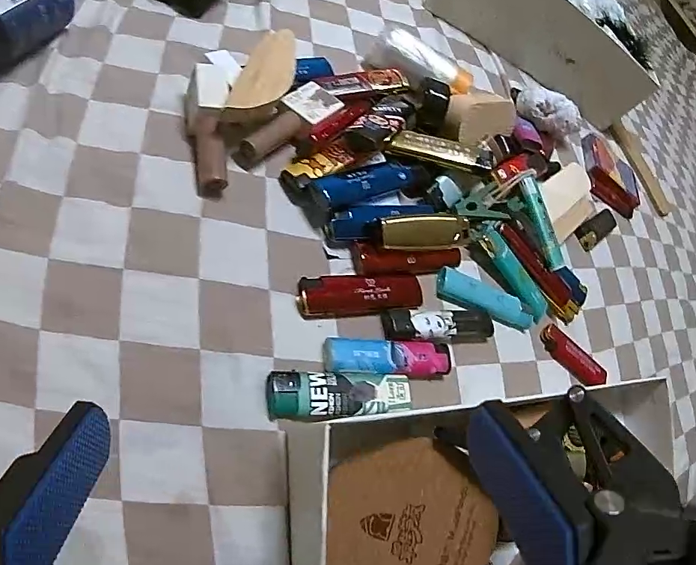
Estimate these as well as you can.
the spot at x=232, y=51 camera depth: 31 cm.
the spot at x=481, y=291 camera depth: 30 cm.
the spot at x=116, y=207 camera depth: 22 cm.
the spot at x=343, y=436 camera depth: 22 cm.
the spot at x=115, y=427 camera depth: 18 cm.
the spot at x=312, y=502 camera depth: 17 cm.
